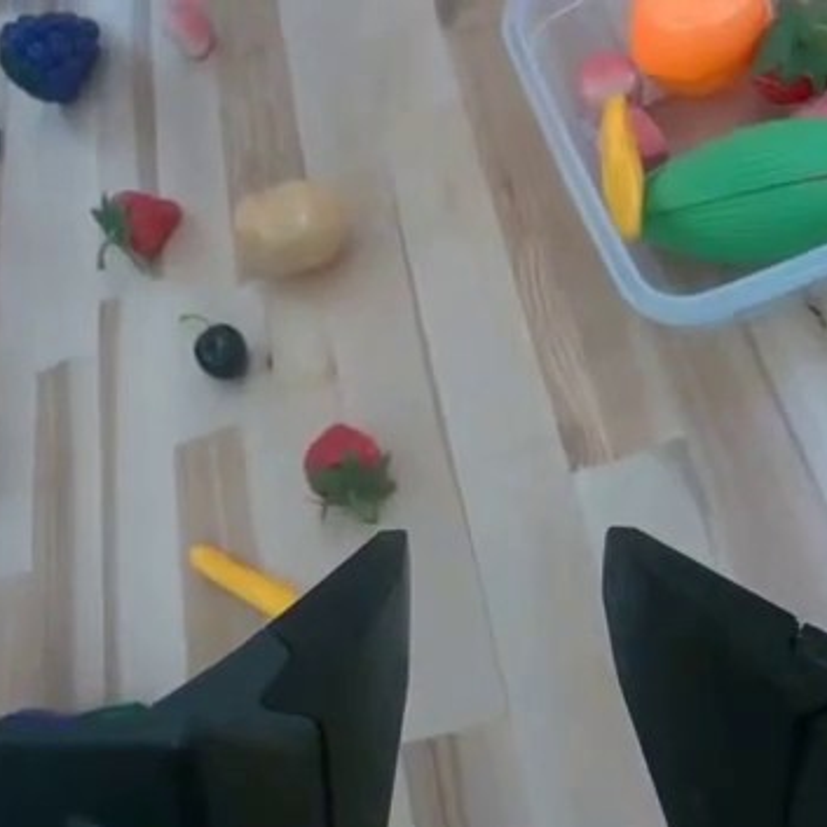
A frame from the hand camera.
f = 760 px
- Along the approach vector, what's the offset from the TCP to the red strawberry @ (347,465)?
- Roughly 173 mm
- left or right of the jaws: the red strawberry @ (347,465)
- Left
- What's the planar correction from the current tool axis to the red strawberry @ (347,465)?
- 45 mm left; 61 mm down
